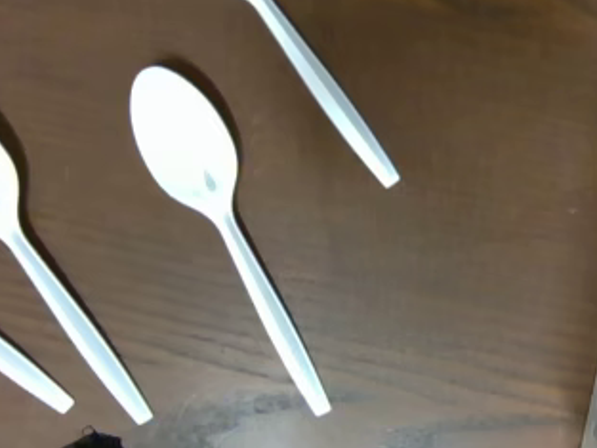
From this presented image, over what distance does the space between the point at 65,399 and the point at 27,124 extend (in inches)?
4.80

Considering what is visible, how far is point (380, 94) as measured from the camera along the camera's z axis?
0.917 ft

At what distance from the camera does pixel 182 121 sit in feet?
0.92

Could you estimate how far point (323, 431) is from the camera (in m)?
0.29

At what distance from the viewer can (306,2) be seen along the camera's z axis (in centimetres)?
28.1

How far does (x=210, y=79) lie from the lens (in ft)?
0.94

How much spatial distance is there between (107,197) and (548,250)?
20.0cm

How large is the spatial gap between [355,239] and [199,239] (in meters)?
0.07

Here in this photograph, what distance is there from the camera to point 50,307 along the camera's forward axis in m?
0.29

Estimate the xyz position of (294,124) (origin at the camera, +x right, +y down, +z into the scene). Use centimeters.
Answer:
(-0.1, -4.4, 28.3)

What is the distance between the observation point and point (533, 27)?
0.27 meters

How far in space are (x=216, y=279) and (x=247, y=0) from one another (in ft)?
0.41

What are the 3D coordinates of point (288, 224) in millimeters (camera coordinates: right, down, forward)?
(-3, 0, 285)

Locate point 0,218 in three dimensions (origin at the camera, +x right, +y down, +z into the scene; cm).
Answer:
(-12.5, -0.2, 29.2)

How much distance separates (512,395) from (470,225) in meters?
0.08

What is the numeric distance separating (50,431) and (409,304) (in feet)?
0.56

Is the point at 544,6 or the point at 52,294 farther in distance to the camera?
the point at 52,294

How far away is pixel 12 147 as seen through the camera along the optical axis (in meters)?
0.29

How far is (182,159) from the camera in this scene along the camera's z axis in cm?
28.2
